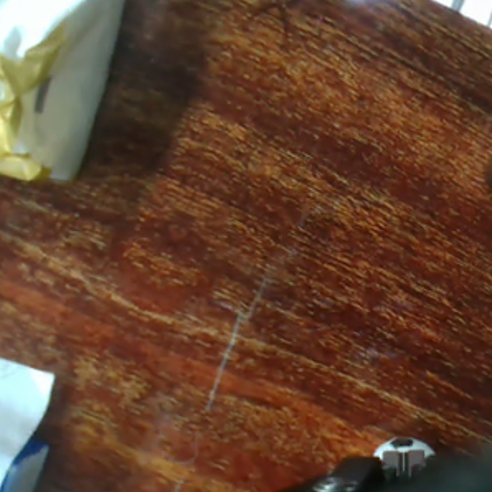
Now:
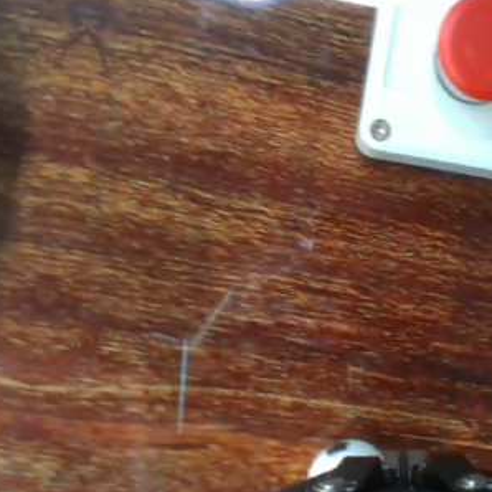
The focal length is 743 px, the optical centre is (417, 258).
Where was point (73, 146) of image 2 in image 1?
[238, 104]
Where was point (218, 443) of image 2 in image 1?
[292, 408]
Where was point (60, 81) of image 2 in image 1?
[241, 42]
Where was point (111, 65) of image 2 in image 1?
[291, 41]
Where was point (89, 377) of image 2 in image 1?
[195, 315]
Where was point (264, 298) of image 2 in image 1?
[367, 286]
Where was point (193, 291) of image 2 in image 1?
[307, 263]
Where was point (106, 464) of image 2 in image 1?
[187, 399]
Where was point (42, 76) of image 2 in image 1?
[227, 33]
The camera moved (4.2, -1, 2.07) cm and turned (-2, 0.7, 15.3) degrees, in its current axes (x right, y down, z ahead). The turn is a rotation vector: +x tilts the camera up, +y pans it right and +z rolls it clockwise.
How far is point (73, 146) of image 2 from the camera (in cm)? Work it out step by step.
Same point in image 1: (238, 104)
Lens distortion: small
Without the rotation = (238, 104) rotated by (2, -0.7, -15.3) degrees = (189, 131)
Disparity in x = 189 - 73 = 116 px
Pixels from centre = 189 - 417 = -228 px
Depth = (focal length * move right - pixels from centre * move ahead) / disparity = (743 * 4.2 - (-228) * 2.07) / 116 = (3120.6 - (-471.96)) / 116 = 3592.56 / 116 = 31.0 cm
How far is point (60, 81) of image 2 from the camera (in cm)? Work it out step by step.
Same point in image 1: (241, 42)
Lens distortion: small
Without the rotation = (241, 42) rotated by (2, -0.7, -15.3) degrees = (175, 69)
Disparity in x = 175 - 60 = 115 px
Pixels from centre = 175 - 417 = -242 px
Depth = (focal length * move right - pixels from centre * move ahead) / disparity = (743 * 4.2 - (-242) * 2.07) / 115 = (3120.6 - (-500.94)) / 115 = 3621.54 / 115 = 31.5 cm
